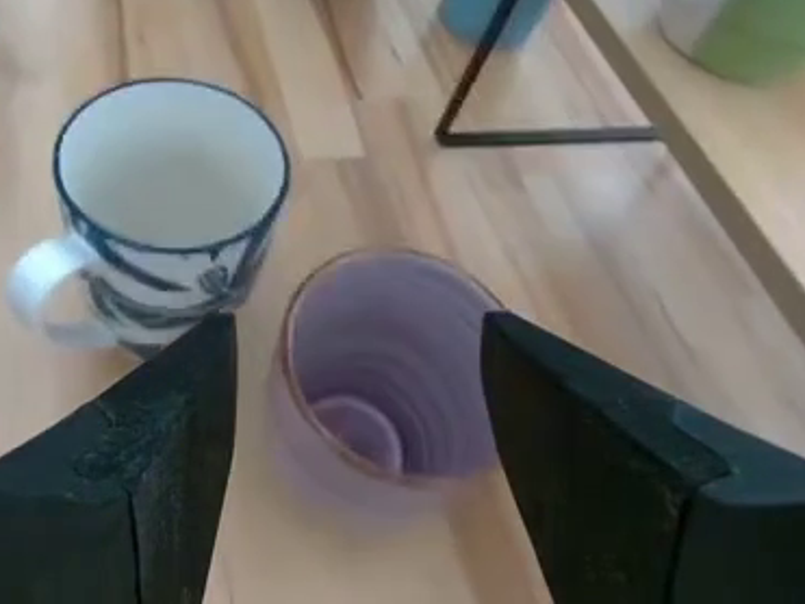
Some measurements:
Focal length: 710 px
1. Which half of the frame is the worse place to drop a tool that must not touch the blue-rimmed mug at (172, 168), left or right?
Left
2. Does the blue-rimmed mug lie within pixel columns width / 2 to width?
No
